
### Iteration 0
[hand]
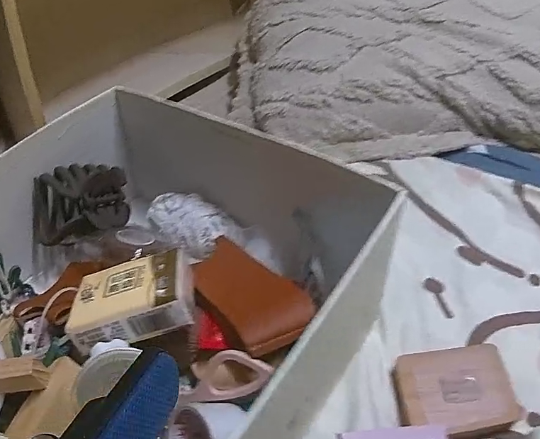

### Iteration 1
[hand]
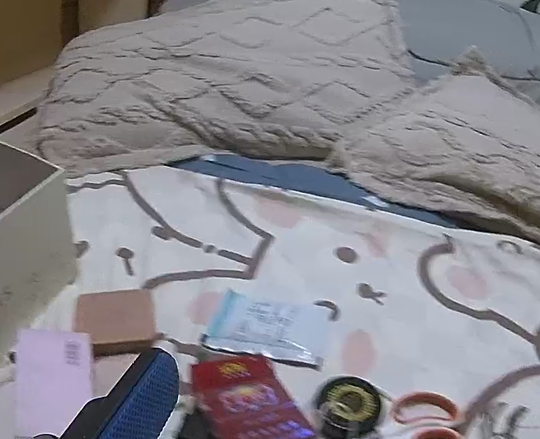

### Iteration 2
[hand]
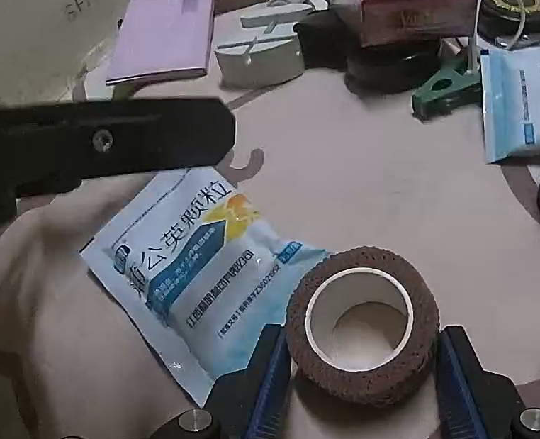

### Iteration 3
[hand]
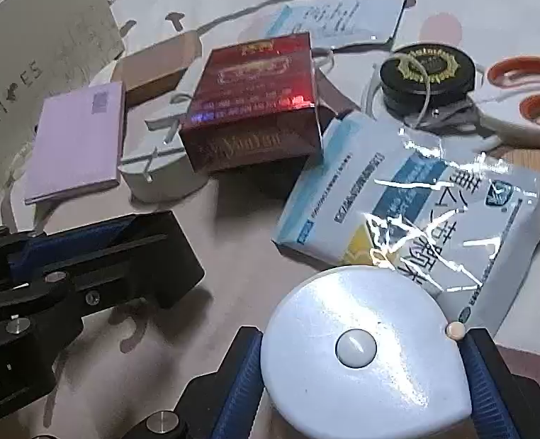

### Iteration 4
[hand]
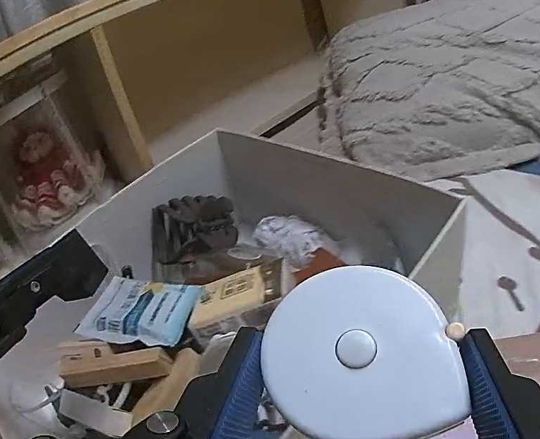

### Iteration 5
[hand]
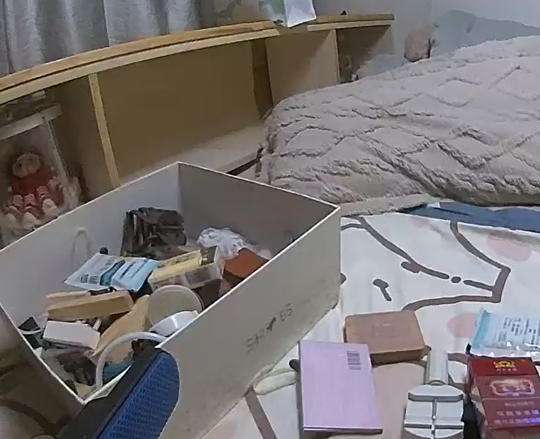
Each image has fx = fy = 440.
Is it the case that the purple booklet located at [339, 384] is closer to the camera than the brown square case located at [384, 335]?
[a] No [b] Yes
b

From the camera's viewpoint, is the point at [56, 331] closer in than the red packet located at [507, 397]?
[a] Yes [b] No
b

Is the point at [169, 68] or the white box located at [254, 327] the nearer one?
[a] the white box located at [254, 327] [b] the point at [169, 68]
a

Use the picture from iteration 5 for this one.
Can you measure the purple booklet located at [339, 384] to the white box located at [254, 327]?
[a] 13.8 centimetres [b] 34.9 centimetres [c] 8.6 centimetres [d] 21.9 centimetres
c

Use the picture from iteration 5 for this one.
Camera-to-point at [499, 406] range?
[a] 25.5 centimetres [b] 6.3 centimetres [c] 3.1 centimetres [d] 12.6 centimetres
a

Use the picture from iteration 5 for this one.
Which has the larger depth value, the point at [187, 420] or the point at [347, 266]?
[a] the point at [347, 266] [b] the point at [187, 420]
a

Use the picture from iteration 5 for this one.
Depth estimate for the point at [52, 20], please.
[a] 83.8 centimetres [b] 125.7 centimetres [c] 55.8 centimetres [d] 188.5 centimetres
a

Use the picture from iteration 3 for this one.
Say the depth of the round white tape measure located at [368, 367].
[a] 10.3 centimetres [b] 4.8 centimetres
a

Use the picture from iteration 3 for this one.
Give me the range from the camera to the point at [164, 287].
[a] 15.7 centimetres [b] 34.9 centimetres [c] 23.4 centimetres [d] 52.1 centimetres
a

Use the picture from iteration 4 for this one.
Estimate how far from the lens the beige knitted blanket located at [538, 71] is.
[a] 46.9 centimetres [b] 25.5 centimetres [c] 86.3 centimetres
a

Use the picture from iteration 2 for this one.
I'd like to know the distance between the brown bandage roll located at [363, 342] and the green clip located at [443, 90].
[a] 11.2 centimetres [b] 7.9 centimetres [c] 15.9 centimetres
a

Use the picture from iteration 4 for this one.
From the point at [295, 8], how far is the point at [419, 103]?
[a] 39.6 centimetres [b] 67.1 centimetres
b

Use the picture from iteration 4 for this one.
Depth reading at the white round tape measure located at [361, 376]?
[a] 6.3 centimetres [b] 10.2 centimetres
b

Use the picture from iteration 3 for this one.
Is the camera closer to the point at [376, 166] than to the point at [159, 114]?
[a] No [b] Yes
b

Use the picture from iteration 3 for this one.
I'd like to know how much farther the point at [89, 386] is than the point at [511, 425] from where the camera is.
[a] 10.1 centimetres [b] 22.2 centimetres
a

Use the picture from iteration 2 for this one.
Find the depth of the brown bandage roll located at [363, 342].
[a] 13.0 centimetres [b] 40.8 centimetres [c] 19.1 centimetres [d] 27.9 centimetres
a

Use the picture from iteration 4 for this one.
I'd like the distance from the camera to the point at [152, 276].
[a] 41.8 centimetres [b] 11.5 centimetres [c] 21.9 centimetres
a

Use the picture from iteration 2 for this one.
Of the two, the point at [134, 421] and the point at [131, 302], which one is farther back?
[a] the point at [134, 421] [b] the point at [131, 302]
b

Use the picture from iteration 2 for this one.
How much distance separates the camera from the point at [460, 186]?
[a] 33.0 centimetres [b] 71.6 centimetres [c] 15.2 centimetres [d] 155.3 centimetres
c

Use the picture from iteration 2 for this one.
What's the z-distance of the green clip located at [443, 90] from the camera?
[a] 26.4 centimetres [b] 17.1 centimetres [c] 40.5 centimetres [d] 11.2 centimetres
b

